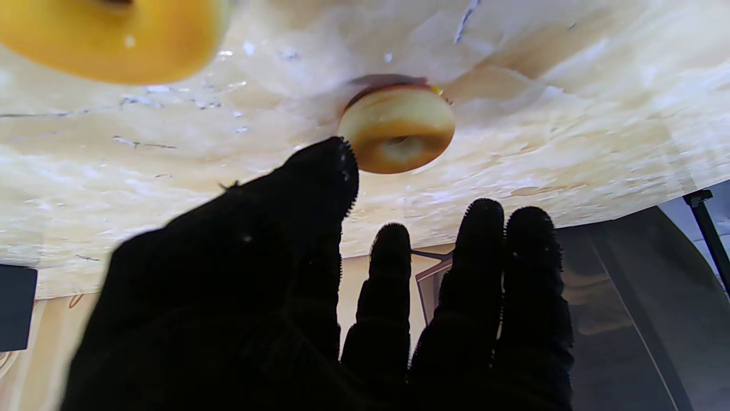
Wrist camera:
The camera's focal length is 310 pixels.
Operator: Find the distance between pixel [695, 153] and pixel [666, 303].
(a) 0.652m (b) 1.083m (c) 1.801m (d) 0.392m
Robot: (d)
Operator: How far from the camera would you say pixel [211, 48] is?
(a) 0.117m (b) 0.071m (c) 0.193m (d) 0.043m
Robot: (b)
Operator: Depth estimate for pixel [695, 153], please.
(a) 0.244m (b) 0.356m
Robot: (a)
